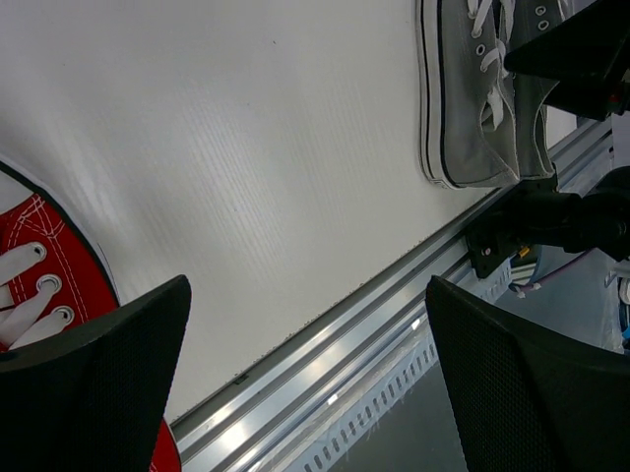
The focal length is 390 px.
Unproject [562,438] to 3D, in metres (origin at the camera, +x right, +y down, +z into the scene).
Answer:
(0.045, 0.037, 0.070)

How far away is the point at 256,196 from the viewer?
0.278 m

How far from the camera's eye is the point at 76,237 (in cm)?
19.1

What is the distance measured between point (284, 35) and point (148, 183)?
5.66 inches

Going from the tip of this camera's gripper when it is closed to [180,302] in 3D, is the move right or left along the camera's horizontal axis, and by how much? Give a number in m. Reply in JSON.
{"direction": "left", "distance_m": 0.045}

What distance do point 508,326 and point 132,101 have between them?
8.94 inches

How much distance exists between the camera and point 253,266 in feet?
0.932

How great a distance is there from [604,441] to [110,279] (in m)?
0.217

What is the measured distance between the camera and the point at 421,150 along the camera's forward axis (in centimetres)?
37.2

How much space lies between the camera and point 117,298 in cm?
21.2

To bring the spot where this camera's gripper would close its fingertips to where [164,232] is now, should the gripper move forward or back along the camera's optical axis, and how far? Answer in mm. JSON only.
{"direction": "forward", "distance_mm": 96}

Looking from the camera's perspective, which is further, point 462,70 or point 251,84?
point 462,70

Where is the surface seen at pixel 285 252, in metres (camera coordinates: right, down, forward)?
(-0.023, 0.011, 0.298)

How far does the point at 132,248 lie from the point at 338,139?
0.175 m

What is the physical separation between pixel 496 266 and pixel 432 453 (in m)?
0.231

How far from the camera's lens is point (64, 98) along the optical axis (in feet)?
0.676

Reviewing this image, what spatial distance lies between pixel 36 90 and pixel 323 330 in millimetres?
254

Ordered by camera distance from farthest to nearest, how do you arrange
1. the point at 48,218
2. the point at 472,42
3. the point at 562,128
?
the point at 562,128 > the point at 472,42 > the point at 48,218

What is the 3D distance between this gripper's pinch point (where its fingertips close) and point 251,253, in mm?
140

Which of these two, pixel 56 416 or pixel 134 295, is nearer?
pixel 56 416

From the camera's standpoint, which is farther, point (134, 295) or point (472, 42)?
point (472, 42)

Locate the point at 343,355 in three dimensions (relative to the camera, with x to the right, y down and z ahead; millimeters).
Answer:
(24, 105, 346)

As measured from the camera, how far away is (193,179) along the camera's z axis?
0.251m

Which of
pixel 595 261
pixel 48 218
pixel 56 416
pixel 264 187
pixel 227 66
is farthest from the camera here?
pixel 595 261

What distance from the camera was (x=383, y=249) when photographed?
0.360m

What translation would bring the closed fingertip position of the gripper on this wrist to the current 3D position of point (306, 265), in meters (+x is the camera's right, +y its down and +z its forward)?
(-0.004, 0.003, 0.162)

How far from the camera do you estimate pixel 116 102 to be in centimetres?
22.0
